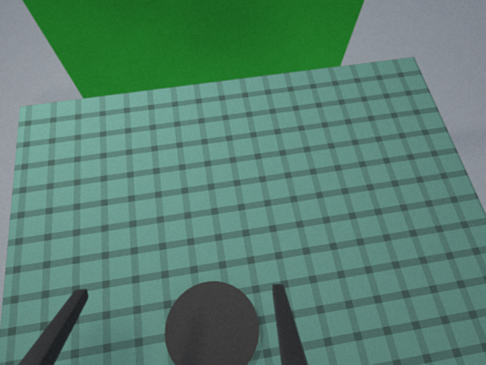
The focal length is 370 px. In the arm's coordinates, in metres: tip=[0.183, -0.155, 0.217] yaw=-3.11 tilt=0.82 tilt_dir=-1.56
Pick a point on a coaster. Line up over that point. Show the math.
Coaster: at (212, 326)
Where the gripper would land if it went straight down: (213, 323)
Offset right in the image ≈ -0.001 m
Offset up in the image ≈ -0.003 m
Image right, in the arm's axes = (cos(yaw), sin(yaw)) = (cos(-3.11), sin(-3.11)) = (-1.000, -0.032)
Image up, in the arm's axes = (-sin(yaw), cos(yaw)) = (0.032, -1.000)
Move = offset right × image right + offset up × image up = -0.001 × (-1.000, -0.032) + (-0.003) × (0.032, -1.000) = (0.001, 0.003) m
Target = tip + move = (0.183, -0.155) + (0.001, 0.003) = (0.184, -0.152) m
Distance to move = √(0.001² + 0.003²) = 0.003 m
Lined up before the move (within 0.02 m)? 0.003 < 0.02, so yes
